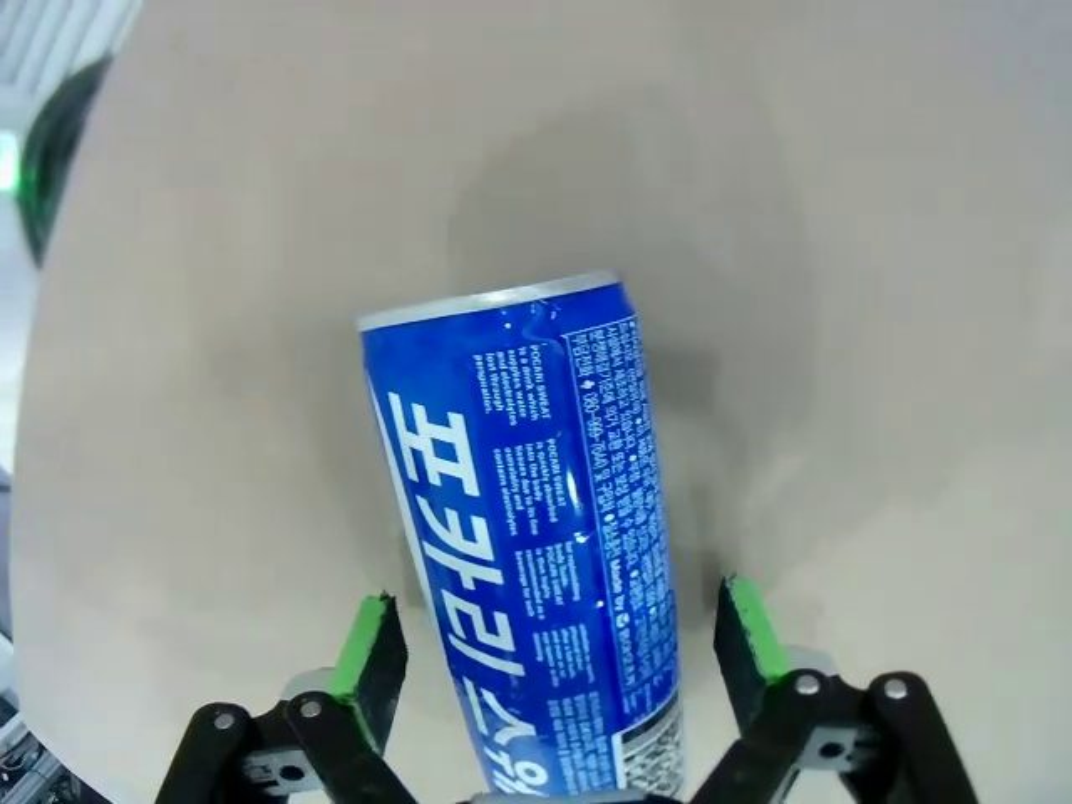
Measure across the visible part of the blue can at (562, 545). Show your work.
Physical size ≈ 4.8 cm
Edges: (417, 571), (665, 528)
Apparent size = sqrt((665 - 417)^2 + (571 - 528)^2) = 252 px
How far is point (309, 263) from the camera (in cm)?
14.3
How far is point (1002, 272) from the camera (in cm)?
13.1
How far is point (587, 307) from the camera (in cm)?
9.7
